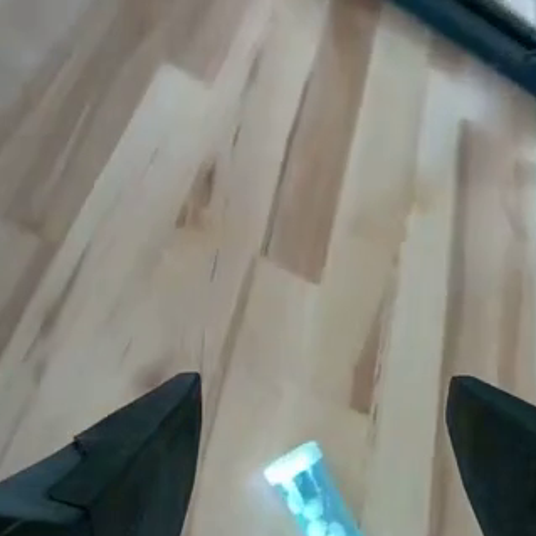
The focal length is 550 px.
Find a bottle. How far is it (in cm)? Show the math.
Position in the image: (316, 516)
Edge pixels: (303, 531), (350, 508)
Span in the image = sqrt((350 - 303)^2 + (531 - 508)^2) = 52 px
True span ≈ 2.4 cm
Distance = focal length * true span / span in the image = 550 * 2.4 / 52 = 25.4 cm
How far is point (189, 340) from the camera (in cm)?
26.5
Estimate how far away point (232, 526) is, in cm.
24.0
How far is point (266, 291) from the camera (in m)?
0.29
